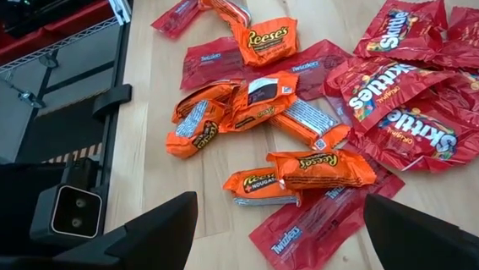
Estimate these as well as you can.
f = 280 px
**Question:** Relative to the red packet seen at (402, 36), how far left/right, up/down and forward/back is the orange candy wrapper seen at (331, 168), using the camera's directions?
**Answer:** 2.7 in left; 4.3 in down; 1.3 in back

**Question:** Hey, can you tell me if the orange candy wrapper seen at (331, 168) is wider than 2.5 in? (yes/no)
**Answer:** no

